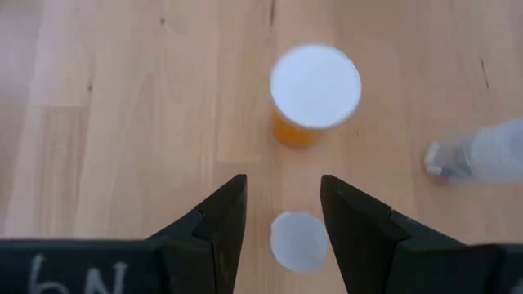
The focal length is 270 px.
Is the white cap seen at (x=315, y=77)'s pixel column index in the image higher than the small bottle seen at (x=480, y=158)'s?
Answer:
No
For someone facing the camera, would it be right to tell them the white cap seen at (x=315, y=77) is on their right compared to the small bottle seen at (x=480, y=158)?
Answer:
Yes
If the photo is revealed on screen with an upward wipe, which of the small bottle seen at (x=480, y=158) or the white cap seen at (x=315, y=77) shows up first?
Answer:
The small bottle
